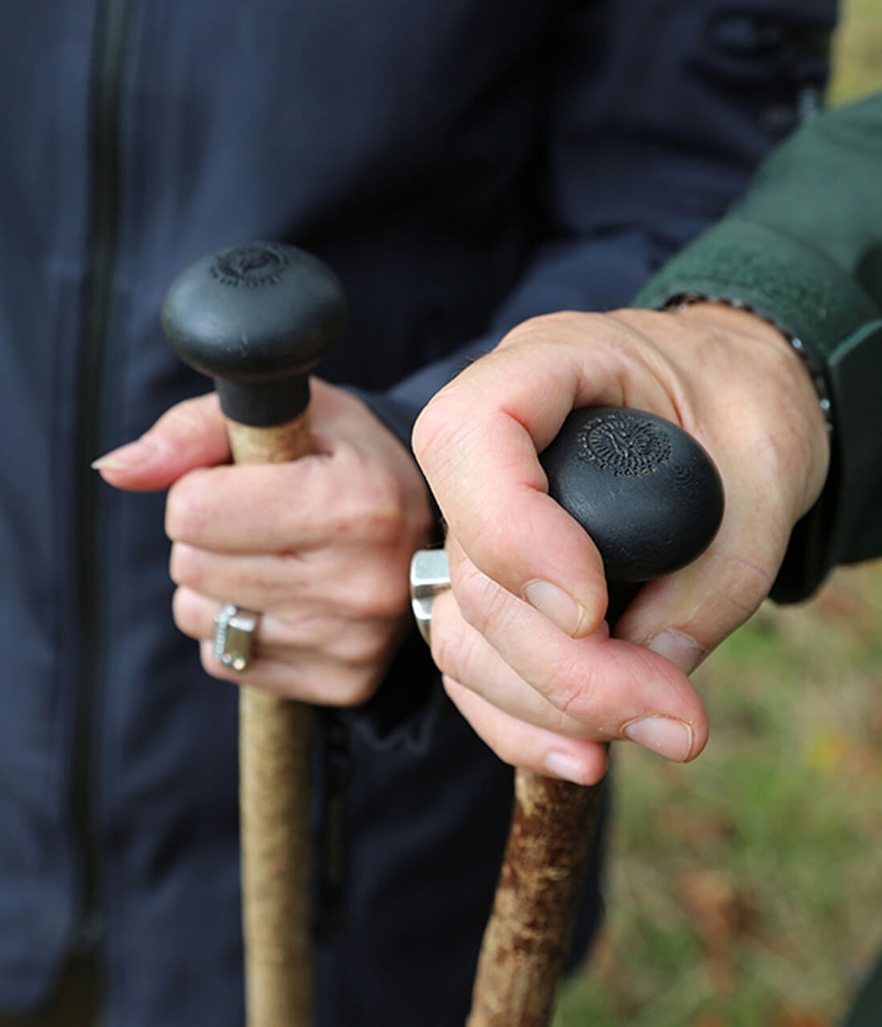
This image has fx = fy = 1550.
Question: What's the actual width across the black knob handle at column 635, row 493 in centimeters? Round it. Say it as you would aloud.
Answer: four centimetres

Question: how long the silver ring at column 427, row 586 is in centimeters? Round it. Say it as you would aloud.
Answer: two centimetres

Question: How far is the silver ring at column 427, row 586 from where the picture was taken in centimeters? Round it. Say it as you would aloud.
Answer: thirty-seven centimetres

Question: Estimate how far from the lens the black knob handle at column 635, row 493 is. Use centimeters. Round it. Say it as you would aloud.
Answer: thirty-three centimetres

